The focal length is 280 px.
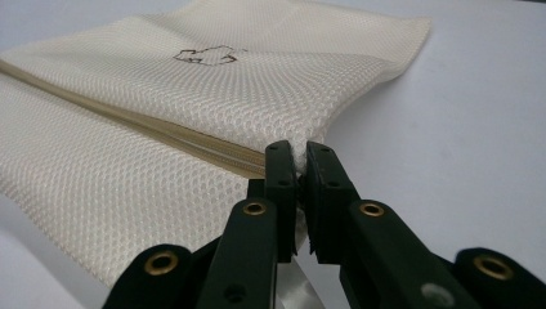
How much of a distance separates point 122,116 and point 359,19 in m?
0.26

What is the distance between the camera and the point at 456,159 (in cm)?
18.8

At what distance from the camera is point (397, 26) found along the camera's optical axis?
0.962 ft

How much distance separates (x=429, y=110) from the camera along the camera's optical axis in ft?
0.72

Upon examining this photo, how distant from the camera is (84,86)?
200mm

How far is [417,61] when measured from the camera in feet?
0.85

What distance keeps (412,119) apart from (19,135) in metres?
0.28

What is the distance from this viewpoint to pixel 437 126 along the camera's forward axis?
207mm

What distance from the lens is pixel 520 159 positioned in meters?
0.18

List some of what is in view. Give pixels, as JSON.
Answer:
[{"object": "cream mesh zippered bag", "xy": [195, 108]}]

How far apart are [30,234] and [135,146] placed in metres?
0.09

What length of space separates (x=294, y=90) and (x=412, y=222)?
0.336 feet

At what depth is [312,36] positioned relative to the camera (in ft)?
0.95

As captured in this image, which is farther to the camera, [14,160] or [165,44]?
[165,44]

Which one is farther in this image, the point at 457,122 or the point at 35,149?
the point at 457,122

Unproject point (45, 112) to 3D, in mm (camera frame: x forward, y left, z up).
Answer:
(199, 163, 30)

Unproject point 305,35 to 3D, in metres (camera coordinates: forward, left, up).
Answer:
(0.292, -0.035, 0.124)

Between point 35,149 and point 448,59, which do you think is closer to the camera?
point 35,149
